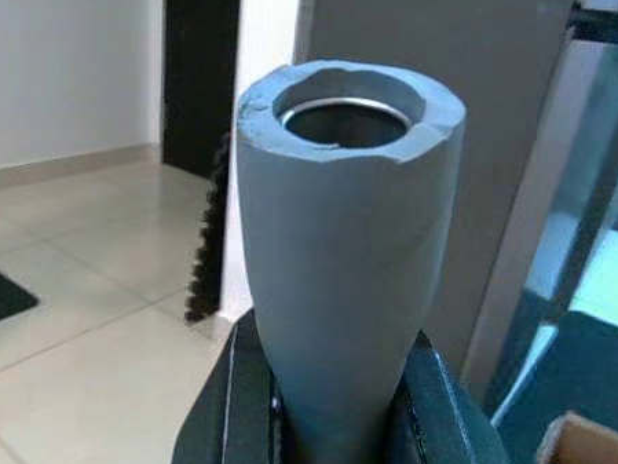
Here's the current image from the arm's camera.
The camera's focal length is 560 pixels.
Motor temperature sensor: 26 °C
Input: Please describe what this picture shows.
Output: A grey, tapered tube with a chipped-looking rim and a metal ring inside its opening stands in front of dark gripper parts, in a room with a pale tiled floor, white walls and dark panels.
Input: Let me know the depth of the spot seen at x=343, y=265. (in cm) Tell me briefly.
Output: Looks like 6.0 cm.
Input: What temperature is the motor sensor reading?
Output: 26 °C
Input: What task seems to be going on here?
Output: The gripper seems to be picking up or carrying an object indoors, but the exact goal isn't clear.
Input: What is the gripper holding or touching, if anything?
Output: It seems to be holding a grey, tube-shaped object with a round opening at the top.
